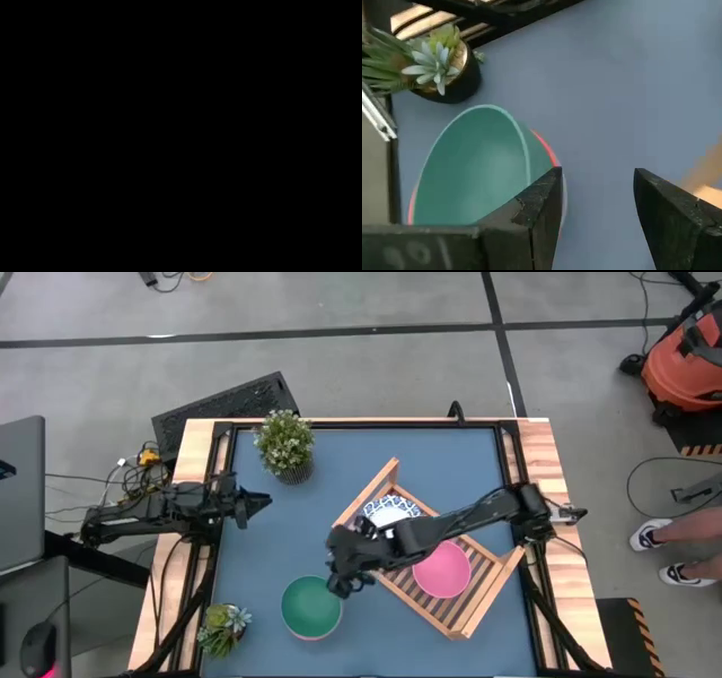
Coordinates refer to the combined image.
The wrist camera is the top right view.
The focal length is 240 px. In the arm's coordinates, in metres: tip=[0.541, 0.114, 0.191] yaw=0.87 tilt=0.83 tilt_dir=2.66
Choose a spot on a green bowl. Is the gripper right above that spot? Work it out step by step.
Green bowl: at (472, 169)
Going straight down, the gripper lands at: (621, 222)
Error right in the image ≈ -0.152 m
Error up in the image ≈ 0.052 m
Image right, in the arm's axes = (cos(yaw), sin(yaw)) = (cos(0.87), sin(0.87)) = (0.645, 0.764)
Image up, in the arm's axes = (-sin(yaw), cos(yaw)) = (-0.764, 0.645)
Move = error right × image right + error up × image up = -0.152 × (0.645, 0.764) + 0.052 × (-0.764, 0.645) = (-0.138, -0.083) m
Goal = tip + move = (0.541, 0.114) + (-0.138, -0.083) = (0.403, 0.031) m
Length of the move = √((-0.138)² + (-0.083)²) = 0.161 m
Lined up (within 0.02 m)? 0.161 ≥ 0.02, so no
